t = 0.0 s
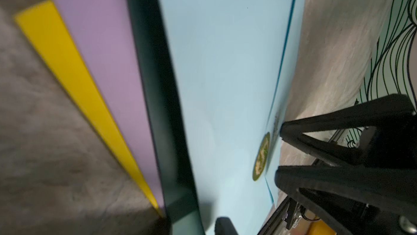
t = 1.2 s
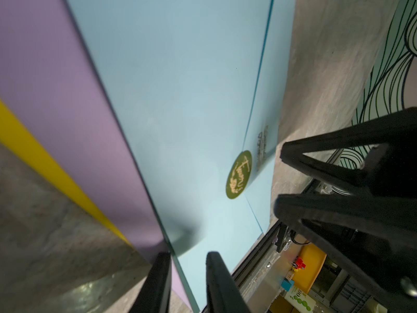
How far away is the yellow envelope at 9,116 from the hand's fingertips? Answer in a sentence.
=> The separation between the fingertips and the yellow envelope at 9,116 measures 0.091 m.
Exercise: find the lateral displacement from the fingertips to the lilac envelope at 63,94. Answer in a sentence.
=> In the left-right direction, the lilac envelope at 63,94 is displaced from the claw by 0.033 m to the left.
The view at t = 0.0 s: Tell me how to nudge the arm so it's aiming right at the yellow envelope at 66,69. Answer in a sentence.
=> Depth aside, aligning with the yellow envelope at 66,69 needs a move of 0.031 m to the left and 0.075 m up.
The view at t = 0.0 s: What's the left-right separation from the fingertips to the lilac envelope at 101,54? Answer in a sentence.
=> The left-right offset of the lilac envelope at 101,54 with respect to the end effector is 0.024 m to the left.
